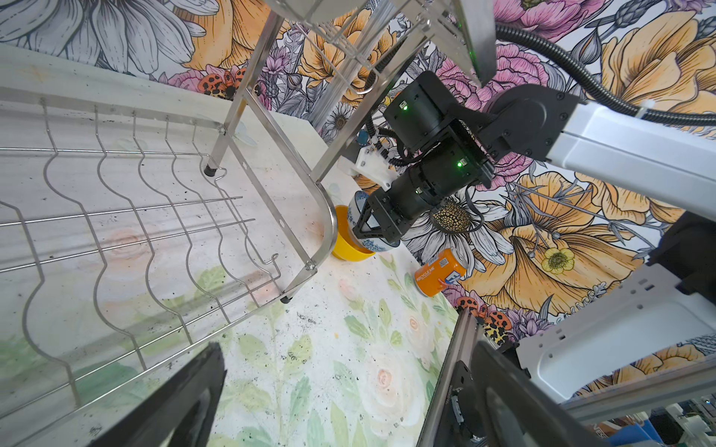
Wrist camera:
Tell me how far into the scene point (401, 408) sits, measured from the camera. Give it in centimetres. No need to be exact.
Approx. 36cm
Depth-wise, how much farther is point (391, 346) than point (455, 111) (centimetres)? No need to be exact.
Approx. 16cm
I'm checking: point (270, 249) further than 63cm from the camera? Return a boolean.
False
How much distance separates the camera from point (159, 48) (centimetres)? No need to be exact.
Approx. 46cm
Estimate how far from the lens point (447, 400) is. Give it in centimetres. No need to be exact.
Approx. 42cm
